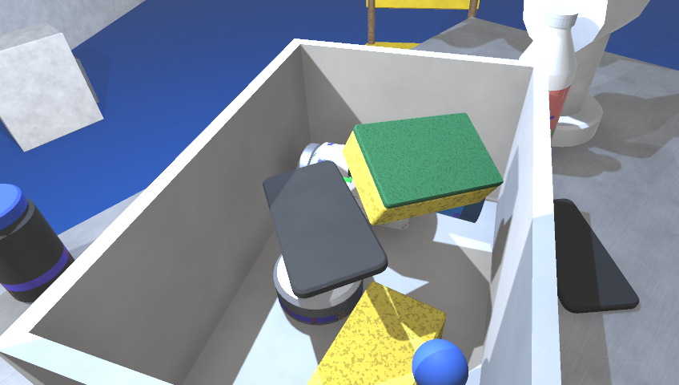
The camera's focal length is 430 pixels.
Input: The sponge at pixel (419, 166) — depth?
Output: Around 12.4 in.
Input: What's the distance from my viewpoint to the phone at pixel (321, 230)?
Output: Around 12.8 in.
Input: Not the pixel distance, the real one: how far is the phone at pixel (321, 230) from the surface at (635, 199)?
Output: Around 15.9 in.
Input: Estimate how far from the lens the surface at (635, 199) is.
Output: Around 19.8 in.
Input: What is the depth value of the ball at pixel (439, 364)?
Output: Around 11.5 in.
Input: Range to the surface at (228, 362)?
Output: Around 14.7 in.
